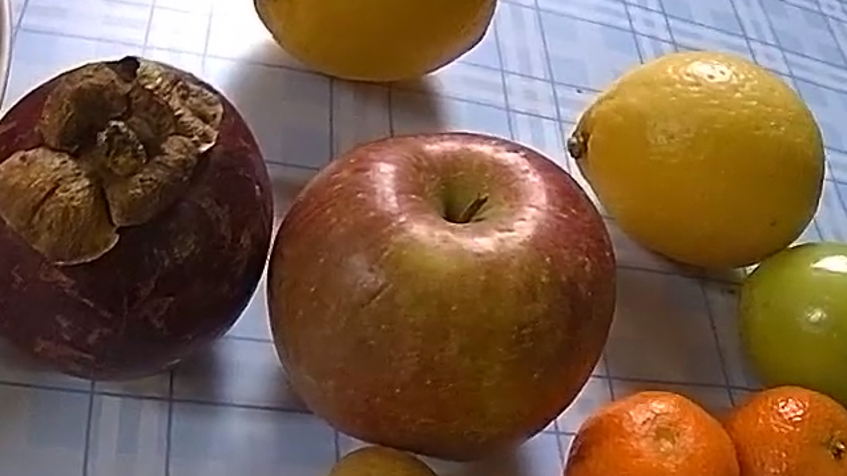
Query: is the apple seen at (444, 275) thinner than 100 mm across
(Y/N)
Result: Y
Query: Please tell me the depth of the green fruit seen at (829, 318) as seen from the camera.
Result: Relative to the camera, the green fruit seen at (829, 318) sits at a depth of 224 mm.
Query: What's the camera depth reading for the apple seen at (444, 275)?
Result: In this image, the depth of the apple seen at (444, 275) is roughly 158 mm.
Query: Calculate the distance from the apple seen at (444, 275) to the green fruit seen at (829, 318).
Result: The actual distance between the apple seen at (444, 275) and the green fruit seen at (829, 318) is close to 104 mm.
